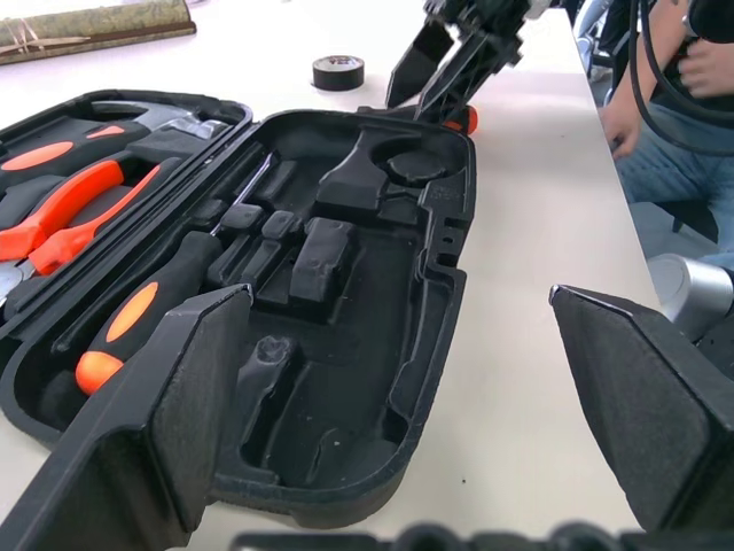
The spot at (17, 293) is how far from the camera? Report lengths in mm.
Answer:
180
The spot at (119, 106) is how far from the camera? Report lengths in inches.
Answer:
12.7
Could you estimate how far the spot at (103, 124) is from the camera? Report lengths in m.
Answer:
0.300
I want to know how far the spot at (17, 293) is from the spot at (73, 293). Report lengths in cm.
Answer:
2.6
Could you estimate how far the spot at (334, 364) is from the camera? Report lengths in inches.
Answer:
6.8
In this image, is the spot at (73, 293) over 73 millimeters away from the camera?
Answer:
yes
